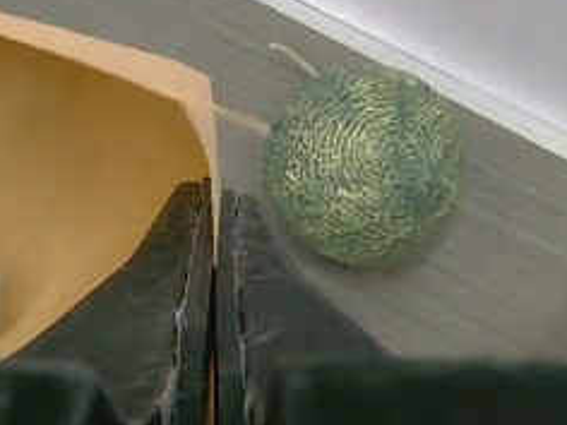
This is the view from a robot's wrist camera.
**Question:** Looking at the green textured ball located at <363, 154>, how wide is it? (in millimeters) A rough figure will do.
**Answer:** 113 millimeters

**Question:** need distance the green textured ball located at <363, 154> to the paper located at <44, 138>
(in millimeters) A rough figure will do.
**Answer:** Best guess: 367 millimeters.

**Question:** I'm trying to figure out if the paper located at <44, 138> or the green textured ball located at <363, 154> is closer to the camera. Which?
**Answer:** The paper, I think.

